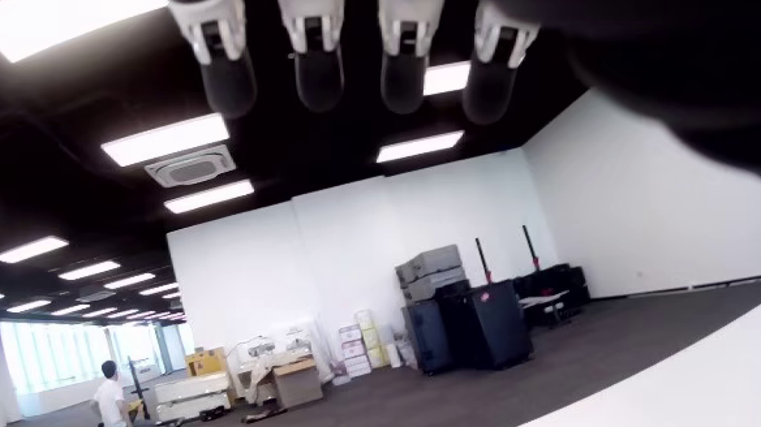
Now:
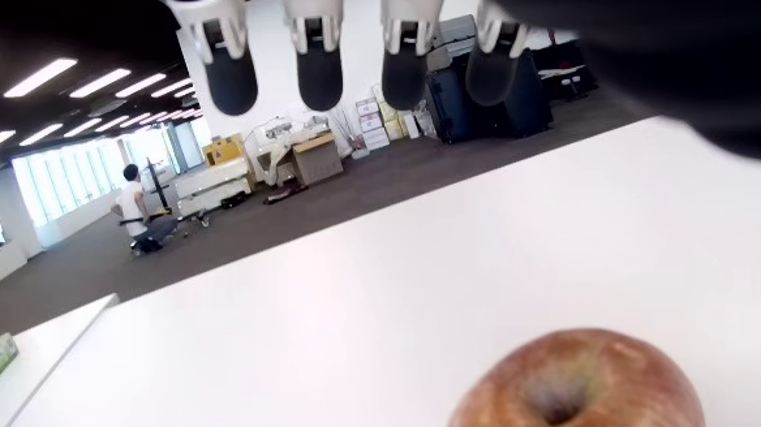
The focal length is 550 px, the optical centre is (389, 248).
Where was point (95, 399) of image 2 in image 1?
out of view
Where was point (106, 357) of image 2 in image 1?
out of view
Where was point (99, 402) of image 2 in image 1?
out of view
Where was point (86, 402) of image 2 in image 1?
out of view
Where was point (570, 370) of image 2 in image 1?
out of view
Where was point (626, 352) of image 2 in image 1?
out of view
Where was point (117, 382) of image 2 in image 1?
out of view
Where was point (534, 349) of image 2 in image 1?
out of view
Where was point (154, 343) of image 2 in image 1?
out of view
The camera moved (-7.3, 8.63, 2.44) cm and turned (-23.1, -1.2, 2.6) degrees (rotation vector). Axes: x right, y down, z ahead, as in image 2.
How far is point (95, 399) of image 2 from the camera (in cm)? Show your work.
In image 1: out of view, so can't triangulate
Estimated depth ≈ 38.1 cm
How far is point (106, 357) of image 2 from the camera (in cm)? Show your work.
In image 1: out of view, so can't triangulate
Estimated depth ≈ 47.1 cm
